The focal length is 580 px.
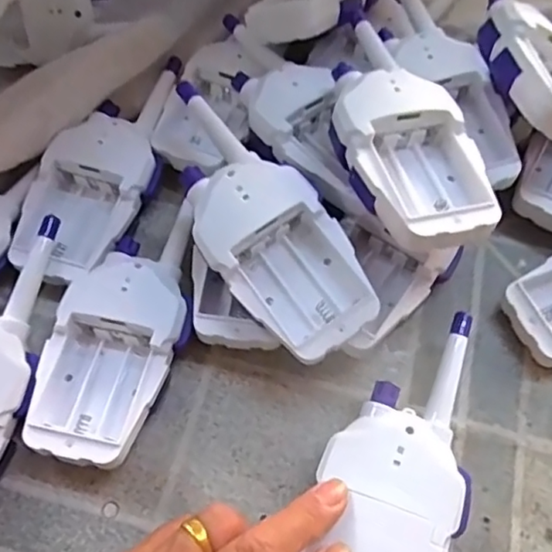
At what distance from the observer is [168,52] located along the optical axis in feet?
1.205

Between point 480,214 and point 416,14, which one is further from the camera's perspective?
point 416,14

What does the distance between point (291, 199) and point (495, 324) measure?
0.454ft

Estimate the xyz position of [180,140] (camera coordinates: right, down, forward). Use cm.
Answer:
(-5.8, -8.3, 35.5)

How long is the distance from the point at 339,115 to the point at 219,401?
0.160 m

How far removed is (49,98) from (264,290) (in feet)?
0.528

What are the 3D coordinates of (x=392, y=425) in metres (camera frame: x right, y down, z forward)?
(0.054, 0.069, 0.270)

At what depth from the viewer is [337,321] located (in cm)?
27.6

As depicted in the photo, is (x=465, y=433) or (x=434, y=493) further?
(x=465, y=433)

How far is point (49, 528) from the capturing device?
276 millimetres

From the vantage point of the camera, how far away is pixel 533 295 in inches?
12.64

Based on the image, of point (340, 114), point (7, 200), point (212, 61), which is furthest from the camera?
point (212, 61)

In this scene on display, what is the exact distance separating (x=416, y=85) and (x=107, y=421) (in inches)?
8.96

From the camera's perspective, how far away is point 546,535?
281 mm

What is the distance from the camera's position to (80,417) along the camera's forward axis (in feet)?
0.918

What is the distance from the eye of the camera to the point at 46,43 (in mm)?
374

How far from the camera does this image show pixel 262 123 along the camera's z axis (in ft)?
1.060

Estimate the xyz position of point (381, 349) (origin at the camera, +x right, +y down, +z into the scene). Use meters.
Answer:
(0.058, 0.040, 0.320)

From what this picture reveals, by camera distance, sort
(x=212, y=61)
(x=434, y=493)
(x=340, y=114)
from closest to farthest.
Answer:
(x=434, y=493)
(x=340, y=114)
(x=212, y=61)

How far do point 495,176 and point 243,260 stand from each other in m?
0.146

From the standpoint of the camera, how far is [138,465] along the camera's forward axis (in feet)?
0.955
